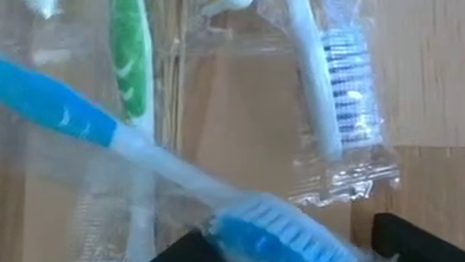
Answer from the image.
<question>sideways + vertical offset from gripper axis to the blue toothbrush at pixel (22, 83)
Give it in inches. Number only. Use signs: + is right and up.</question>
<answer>(-2.9, 1.3)</answer>
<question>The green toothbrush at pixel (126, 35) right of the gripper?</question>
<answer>No</answer>
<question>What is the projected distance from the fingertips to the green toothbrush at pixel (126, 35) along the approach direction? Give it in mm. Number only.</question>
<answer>22</answer>
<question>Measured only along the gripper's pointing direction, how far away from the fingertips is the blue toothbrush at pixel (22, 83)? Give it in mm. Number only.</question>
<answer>17</answer>
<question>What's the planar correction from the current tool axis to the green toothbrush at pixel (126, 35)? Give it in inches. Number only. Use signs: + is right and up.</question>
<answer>(-1.8, 1.7)</answer>
